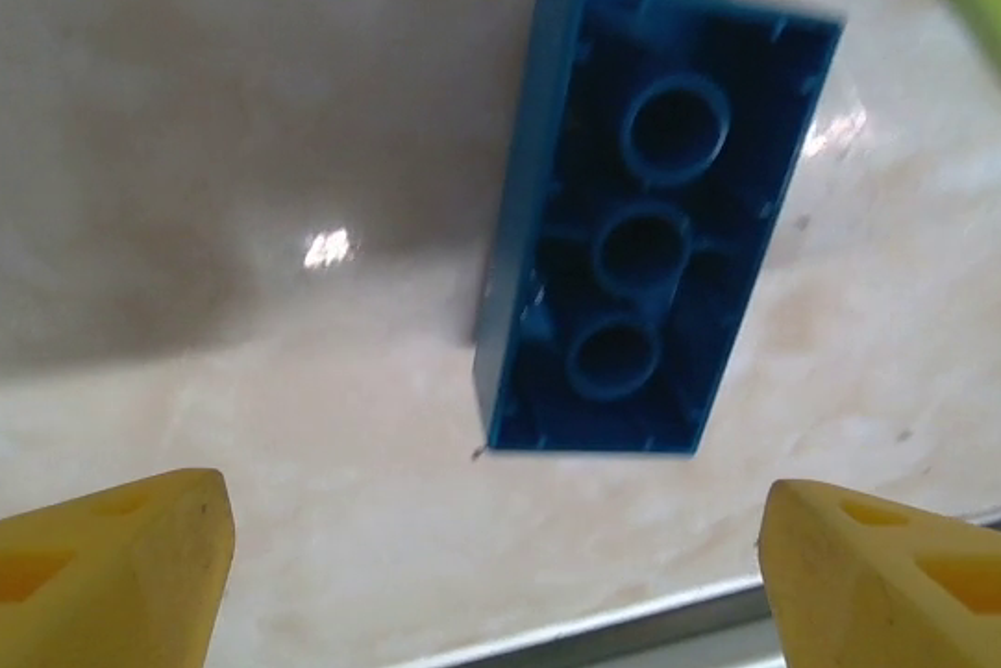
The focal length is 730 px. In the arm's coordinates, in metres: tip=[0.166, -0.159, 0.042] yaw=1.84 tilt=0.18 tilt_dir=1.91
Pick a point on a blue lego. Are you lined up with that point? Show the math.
Blue lego: pixel (667, 104)
Where the gripper would land: (481, 436)
Error right in the picture ~ 0.023 m
Error up in the picture ~ 0.049 m
Picture right, in the arm's axes = (cos(yaw), sin(yaw)) = (cos(1.84), sin(1.84)) = (-0.266, 0.964)
Picture up, in the arm's axes = (-sin(yaw), cos(yaw)) = (-0.964, -0.266)
Move = error right * picture right + error up * picture up = 0.023 * (-0.266, 0.964) + 0.049 * (-0.964, -0.266) = (-0.053, 0.009) m
Goal = tip + move = (0.166, -0.159) + (-0.053, 0.009) = (0.113, -0.150) m
Distance to move = sqrt((-0.053)**2 + 0.009**2) = 0.054 m
Lined up (within 0.02 m)? 0.054 >= 0.02, so no
